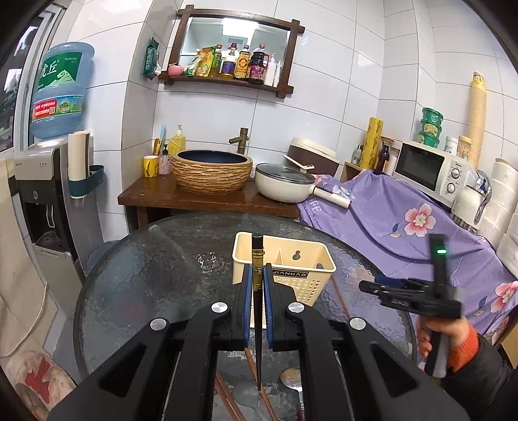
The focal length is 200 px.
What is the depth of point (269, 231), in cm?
65.5
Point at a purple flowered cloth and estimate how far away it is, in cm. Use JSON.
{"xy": [387, 222], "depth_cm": 81.7}
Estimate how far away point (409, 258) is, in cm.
64.3
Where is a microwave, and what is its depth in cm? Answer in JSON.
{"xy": [416, 168], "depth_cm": 79.9}
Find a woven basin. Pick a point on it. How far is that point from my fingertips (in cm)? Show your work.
Where the fingertips would meet: pixel (258, 269), depth ≈ 13.1 cm
Woven basin: pixel (202, 171), depth ≈ 74.5 cm
Ahead = object depth − fingertip depth = 74.5 − 13.1 = 61.4 cm
Right of the fingertips ≈ -22.1 cm
Down from the fingertips ≈ -21.6 cm
Total distance = √(ahead² + right² + down²) = √(61.4² + (-22.1)² + (-21.6)²) = 68.7 cm
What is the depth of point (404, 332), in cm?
31.3
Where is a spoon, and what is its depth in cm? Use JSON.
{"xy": [290, 376], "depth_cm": 23.3}
